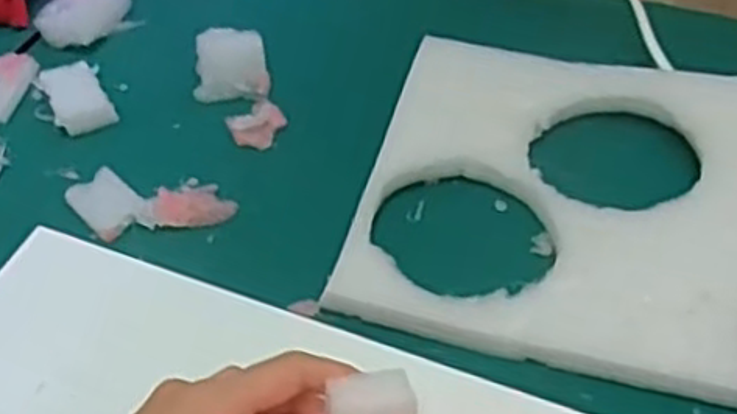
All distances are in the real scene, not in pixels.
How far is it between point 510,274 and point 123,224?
178mm

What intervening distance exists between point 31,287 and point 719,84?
1.117 ft

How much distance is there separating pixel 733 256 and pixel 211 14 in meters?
0.320

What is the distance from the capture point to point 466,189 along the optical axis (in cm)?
49.4

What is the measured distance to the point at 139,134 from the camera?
51.4 centimetres

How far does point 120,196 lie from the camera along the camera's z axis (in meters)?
0.476

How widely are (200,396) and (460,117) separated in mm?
224

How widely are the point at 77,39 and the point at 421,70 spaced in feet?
0.652

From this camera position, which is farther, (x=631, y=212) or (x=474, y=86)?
(x=474, y=86)

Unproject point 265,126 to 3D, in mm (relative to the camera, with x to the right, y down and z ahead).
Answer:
(-54, -42, 517)

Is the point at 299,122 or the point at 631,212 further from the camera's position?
the point at 299,122

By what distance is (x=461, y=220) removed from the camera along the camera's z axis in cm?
47.7

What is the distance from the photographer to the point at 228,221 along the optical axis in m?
0.478

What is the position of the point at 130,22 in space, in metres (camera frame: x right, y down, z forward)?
(-0.142, -0.110, 0.585)

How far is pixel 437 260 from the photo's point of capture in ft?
1.475

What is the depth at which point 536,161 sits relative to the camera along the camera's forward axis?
1.598 feet

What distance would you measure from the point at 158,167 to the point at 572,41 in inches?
8.98

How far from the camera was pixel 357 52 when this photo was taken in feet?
1.825

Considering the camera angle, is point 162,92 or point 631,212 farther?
point 162,92

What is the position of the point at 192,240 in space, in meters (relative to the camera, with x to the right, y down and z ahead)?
(-0.083, 0.016, 0.468)

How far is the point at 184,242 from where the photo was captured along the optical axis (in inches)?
18.35
